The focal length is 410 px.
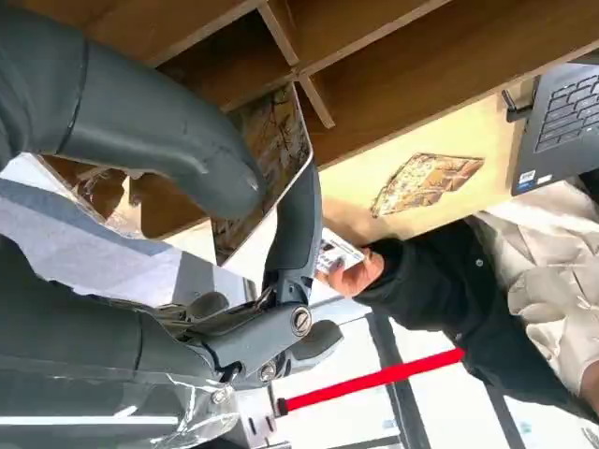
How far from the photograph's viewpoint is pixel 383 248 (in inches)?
24.64

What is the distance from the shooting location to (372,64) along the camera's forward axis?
0.158m

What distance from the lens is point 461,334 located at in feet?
2.442

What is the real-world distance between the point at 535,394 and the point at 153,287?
2.168 metres

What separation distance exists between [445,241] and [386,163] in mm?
384

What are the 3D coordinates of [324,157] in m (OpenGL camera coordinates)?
(0.009, 0.025, -0.150)

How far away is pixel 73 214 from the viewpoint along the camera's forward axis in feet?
5.288

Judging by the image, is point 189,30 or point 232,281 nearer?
point 189,30

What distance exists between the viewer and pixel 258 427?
1198mm

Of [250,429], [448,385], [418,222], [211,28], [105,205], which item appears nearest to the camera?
[211,28]

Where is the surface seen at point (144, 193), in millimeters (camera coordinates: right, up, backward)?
(-73, 15, -186)

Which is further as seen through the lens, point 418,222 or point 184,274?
point 184,274

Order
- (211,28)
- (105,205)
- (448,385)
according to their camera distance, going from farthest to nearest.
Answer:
1. (448,385)
2. (105,205)
3. (211,28)

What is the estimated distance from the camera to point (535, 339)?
692 mm

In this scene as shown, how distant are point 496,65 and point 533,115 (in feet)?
0.958

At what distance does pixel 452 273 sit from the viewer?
2.365ft

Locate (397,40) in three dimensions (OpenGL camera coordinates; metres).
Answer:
(0.037, 0.070, -0.157)

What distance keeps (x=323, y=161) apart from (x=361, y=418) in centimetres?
374.2

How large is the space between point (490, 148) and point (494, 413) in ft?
10.515

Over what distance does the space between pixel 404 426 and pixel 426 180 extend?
318.3cm

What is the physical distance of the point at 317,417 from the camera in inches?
143.10

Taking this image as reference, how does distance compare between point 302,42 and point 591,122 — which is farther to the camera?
point 591,122

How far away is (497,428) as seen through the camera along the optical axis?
9.751 feet
